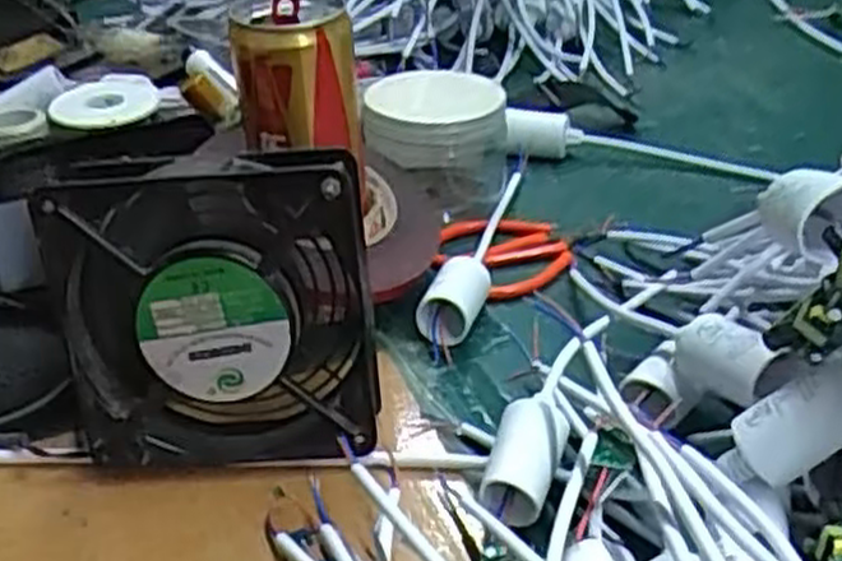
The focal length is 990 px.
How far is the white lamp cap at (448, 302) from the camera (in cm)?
50.0
